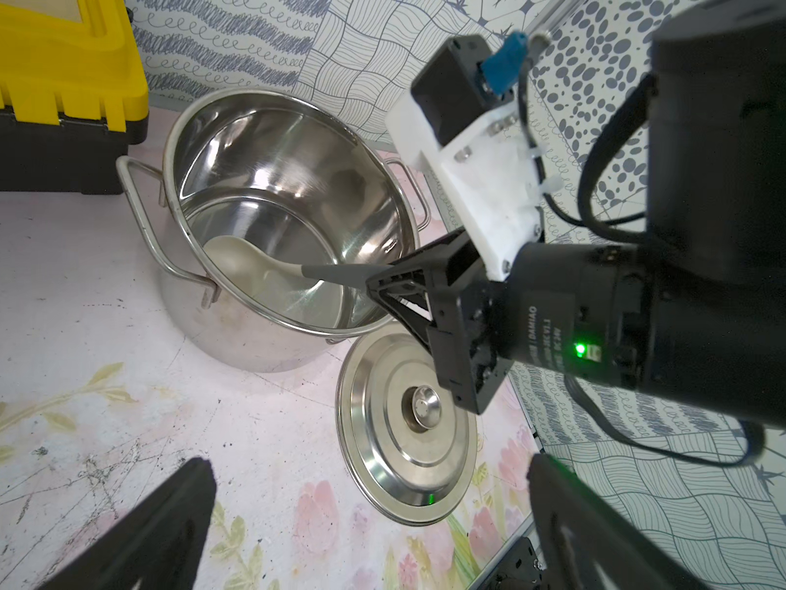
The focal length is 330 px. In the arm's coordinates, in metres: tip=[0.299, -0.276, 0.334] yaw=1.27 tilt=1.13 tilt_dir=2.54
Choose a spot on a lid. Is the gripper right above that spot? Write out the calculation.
Lid: at (407, 437)
Spot straight below the gripper: (199, 503)
Offset right in the image: about 0.250 m
Offset up in the image: about 0.076 m
Image right, in the arm's axes = (cos(yaw), sin(yaw)) = (cos(1.27), sin(1.27)) = (0.296, 0.955)
Image up, in the arm's axes = (-sin(yaw), cos(yaw)) = (-0.955, 0.296)
Move = offset right * image right + offset up * image up = 0.250 * (0.296, 0.955) + 0.076 * (-0.955, 0.296) = (0.001, 0.261) m
Goal = tip + move = (0.299, -0.276) + (0.001, 0.261) = (0.300, -0.015) m
Length of the move = sqrt(0.001^2 + 0.261^2) = 0.261 m
Lined up (within 0.02 m)? 0.261 >= 0.02, so no
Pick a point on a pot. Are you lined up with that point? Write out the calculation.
Pot: at (270, 175)
Spot straight below the gripper: (199, 503)
Offset right in the image: about -0.012 m (as if seen from straight overhead; perspective puts the point's pixel right of the landing spot)
Offset up in the image: about 0.363 m
Image right, in the arm's axes = (cos(yaw), sin(yaw)) = (cos(1.27), sin(1.27)) = (0.296, 0.955)
Image up, in the arm's axes = (-sin(yaw), cos(yaw)) = (-0.955, 0.296)
Move = offset right * image right + offset up * image up = -0.012 * (0.296, 0.955) + 0.363 * (-0.955, 0.296) = (-0.350, 0.096) m
Goal = tip + move = (0.299, -0.276) + (-0.350, 0.096) = (-0.051, -0.180) m
Length of the move = sqrt((-0.350)^2 + 0.096^2) = 0.363 m
Lined up (within 0.02 m)? 0.363 >= 0.02, so no
